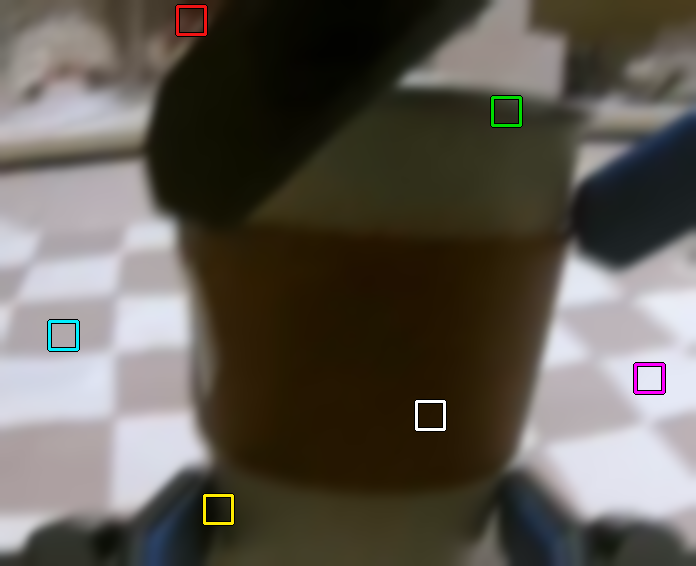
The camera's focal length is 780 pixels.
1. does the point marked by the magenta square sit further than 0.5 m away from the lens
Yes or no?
no
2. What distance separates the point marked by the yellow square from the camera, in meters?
0.14 m
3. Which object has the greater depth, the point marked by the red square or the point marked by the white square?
the point marked by the red square
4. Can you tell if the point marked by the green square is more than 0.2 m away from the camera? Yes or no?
no
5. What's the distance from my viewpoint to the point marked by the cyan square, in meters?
0.26 m
